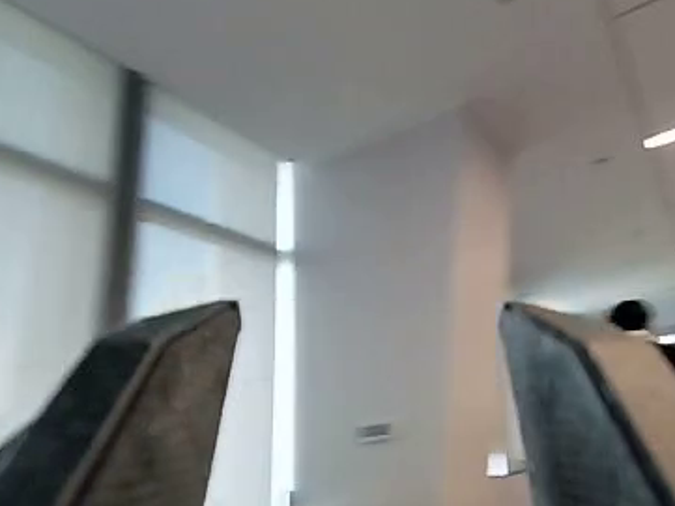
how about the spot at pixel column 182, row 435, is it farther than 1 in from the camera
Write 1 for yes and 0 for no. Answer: 1
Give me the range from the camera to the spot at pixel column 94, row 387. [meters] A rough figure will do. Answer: roughly 0.07 m
